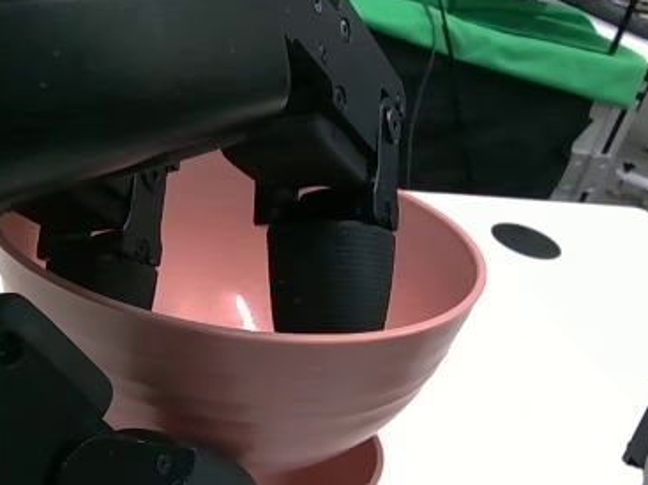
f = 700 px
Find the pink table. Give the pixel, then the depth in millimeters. no pink table visible
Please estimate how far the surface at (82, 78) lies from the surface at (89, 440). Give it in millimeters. 51 mm
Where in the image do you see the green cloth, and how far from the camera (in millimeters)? (505, 18), 980 mm
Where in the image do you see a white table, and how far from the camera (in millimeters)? (576, 328), 477 mm
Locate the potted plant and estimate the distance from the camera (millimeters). no potted plant in this image
